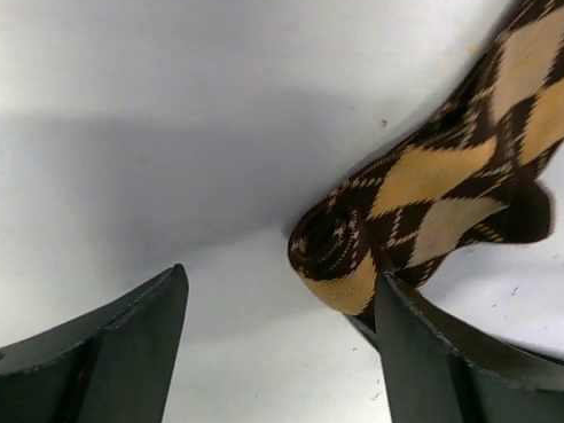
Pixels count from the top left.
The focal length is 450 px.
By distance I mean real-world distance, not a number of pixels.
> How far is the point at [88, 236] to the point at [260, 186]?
Roughly 6 centimeters in a straight line.
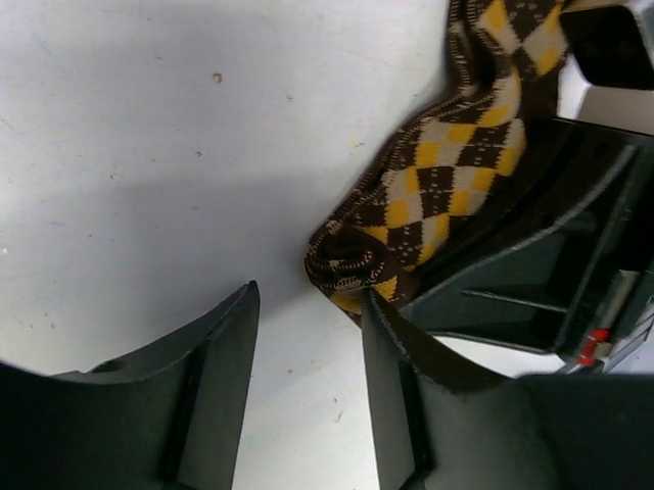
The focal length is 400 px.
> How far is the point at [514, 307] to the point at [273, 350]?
Roughly 11 centimeters in a straight line.
